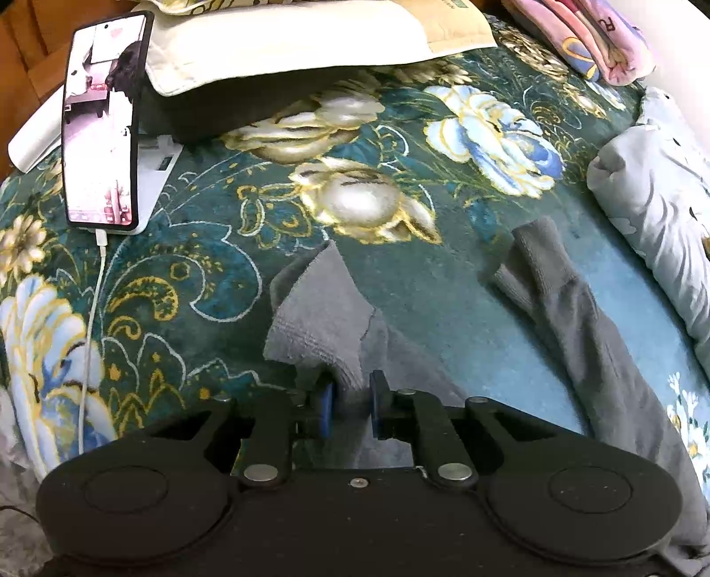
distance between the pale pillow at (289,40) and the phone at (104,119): 15.2 centimeters
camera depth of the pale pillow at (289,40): 19.9 centimeters
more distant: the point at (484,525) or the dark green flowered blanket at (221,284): The dark green flowered blanket at (221,284)
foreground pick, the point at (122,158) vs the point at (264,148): The point at (122,158)
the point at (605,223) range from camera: 31.8 centimeters
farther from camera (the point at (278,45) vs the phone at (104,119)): The point at (278,45)
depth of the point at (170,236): 23.0 centimeters
